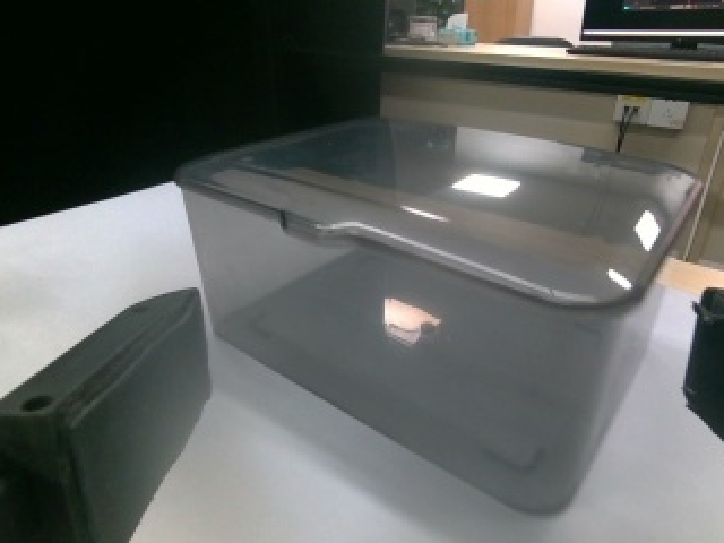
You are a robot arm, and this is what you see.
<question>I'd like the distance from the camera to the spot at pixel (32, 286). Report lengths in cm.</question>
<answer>Roughly 37.3 cm</answer>
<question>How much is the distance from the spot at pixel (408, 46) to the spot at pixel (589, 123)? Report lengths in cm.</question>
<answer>Roughly 66.2 cm</answer>
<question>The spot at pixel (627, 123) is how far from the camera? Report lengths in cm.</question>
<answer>Roughly 123.6 cm</answer>
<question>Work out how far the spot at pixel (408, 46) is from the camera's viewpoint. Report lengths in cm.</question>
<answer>Roughly 162.5 cm</answer>
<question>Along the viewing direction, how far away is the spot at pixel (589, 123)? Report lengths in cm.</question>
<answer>Roughly 131.2 cm</answer>
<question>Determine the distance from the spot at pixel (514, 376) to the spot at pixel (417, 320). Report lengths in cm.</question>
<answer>Roughly 4.1 cm</answer>
